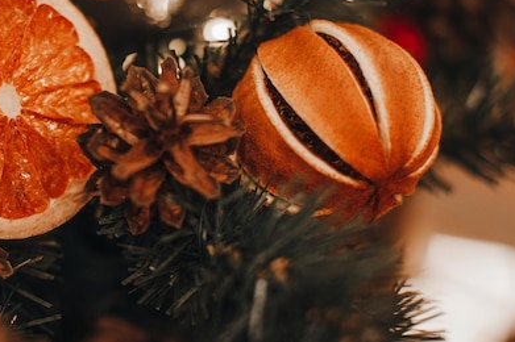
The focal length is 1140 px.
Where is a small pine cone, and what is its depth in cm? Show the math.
Pixel: (160, 144)
Endpoints: (111, 205), (203, 86)
Size in pixels = sqrt((203 - 111)**2 + (205 - 86)**2) = 150 px
Real size ~ 3.9 cm
Distance from the camera = focal length * real size / size in pixels = 1140 * 3.9 / 150 = 29.6 cm
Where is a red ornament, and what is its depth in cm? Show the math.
Pixel: (405, 36)
Endpoints: (382, 17), (427, 54)
Size in pixels = sqrt((427 - 382)**2 + (54 - 17)**2) = 58 px
Real size ~ 2.2 cm
Distance from the camera = focal length * real size / size in pixels = 1140 * 2.2 / 58 = 43.2 cm
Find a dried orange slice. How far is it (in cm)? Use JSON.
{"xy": [0, 96], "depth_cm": 31.2}
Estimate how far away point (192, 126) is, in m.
0.291
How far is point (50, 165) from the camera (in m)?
0.314
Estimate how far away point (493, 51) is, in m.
0.441
